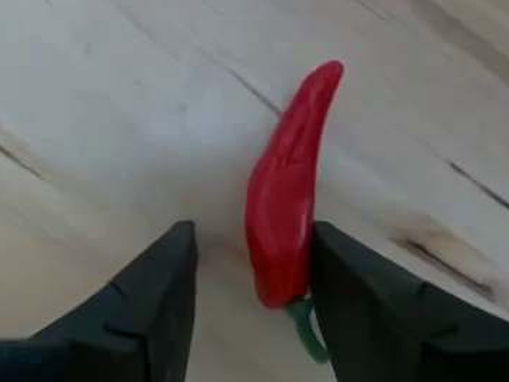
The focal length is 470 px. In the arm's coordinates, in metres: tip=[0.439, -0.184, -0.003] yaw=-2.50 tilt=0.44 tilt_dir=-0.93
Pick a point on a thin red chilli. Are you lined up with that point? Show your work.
Thin red chilli: at (288, 192)
Going straight down, the gripper lands at: (252, 244)
Error right in the image ≈ 0.007 m
Error up in the image ≈ 0.012 m
Image right, in the arm's axes = (cos(yaw), sin(yaw)) = (cos(-2.50), sin(-2.50)) = (-0.801, -0.598)
Image up, in the arm's axes = (-sin(yaw), cos(yaw)) = (0.598, -0.801)
Move = error right × image right + error up × image up = 0.007 × (-0.801, -0.598) + 0.012 × (0.598, -0.801) = (0.002, -0.014) m
Target = tip + move = (0.439, -0.184) + (0.002, -0.014) = (0.441, -0.198) m
Length of the move = √(0.002² + (-0.014)²) = 0.014 m
Lined up (within 0.02 m)? 0.014 < 0.02, so yes
